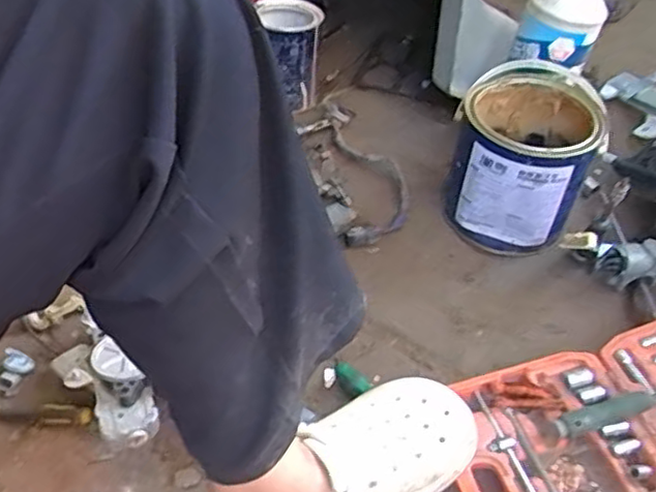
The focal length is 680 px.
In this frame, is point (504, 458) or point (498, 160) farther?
point (498, 160)

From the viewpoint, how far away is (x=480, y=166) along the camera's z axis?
749mm

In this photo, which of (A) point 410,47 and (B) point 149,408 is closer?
(B) point 149,408

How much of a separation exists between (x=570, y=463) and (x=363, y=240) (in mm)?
343

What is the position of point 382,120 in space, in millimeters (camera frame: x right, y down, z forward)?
(80, -185, 998)

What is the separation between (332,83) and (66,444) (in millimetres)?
687

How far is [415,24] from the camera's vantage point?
3.760ft

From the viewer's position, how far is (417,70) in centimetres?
108.7

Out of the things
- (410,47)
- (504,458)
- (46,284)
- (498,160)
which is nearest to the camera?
(46,284)

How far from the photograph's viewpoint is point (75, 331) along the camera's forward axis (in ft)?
2.403

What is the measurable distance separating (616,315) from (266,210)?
50.2 cm

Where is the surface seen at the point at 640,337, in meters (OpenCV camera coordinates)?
(0.316, 0.092, 0.683)

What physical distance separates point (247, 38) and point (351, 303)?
0.737 feet

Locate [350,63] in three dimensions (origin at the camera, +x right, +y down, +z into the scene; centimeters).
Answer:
(3.7, -30.6, 113.6)

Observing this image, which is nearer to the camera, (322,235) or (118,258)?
(118,258)

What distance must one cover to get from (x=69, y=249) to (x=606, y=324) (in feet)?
1.955

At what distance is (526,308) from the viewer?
29.90 inches

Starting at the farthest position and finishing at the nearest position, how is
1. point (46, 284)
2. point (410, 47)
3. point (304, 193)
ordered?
point (410, 47) > point (304, 193) > point (46, 284)

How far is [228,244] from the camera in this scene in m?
0.332

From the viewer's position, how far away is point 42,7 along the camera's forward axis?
258 millimetres

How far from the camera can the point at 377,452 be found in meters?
0.554

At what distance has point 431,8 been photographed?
3.785 feet

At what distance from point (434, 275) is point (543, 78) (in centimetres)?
26.7
